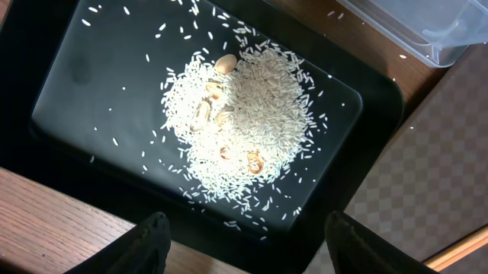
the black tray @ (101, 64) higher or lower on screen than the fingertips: higher
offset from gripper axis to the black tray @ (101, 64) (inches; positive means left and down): (+4.6, -1.5)
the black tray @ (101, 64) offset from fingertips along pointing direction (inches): 5.3
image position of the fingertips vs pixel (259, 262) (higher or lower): higher
